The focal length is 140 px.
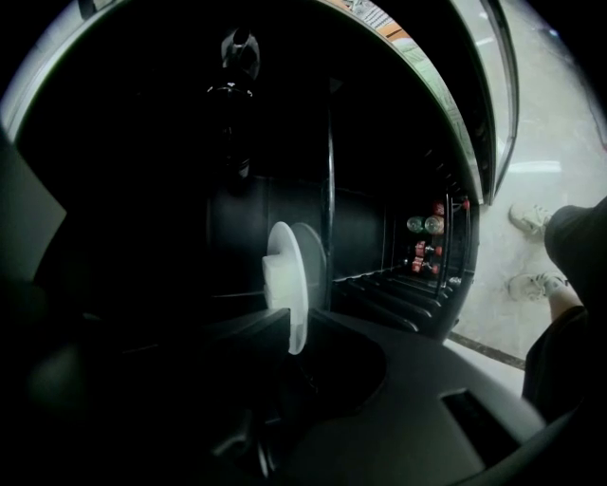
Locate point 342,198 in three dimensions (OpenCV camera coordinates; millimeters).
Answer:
(111, -122, 394)

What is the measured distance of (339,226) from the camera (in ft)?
1.314

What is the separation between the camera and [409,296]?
1.017 ft

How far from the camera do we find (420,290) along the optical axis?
33.0 cm

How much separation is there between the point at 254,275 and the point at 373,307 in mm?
272

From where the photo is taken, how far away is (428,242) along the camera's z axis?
0.445m

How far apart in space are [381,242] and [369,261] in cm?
8.4

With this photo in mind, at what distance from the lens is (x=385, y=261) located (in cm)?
49.5

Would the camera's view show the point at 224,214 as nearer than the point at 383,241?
Yes

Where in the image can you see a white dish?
(287,271)

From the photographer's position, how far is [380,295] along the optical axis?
32.6 centimetres

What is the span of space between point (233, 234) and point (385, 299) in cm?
38.1

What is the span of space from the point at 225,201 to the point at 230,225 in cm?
5.2

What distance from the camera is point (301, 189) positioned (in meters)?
0.333

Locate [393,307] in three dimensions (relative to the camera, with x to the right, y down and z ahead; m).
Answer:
(0.200, 0.148, 0.276)

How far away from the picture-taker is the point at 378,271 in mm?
487

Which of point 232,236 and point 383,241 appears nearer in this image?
point 232,236
